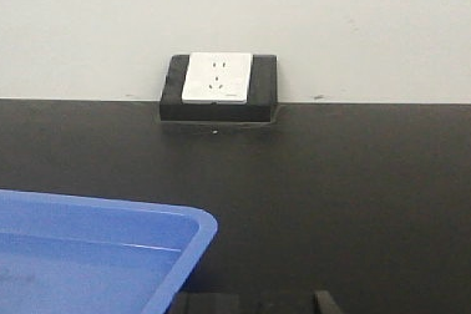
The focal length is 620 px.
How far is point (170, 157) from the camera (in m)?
0.686
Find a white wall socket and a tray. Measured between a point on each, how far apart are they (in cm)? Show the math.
White wall socket: pixel (218, 76), depth ≈ 81.7 cm
Tray: pixel (74, 275), depth ≈ 46.4 cm
Gap in the image plane ≈ 22.5 cm
Depth gap = 81.7 − 46.4 = 35.3 cm
Straight-line distance = √(gap in the image plane² + depth gap²) = √(22.5² + 35.3²) = 41.9 cm
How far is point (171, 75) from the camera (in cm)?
83.4
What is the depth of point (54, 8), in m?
0.867
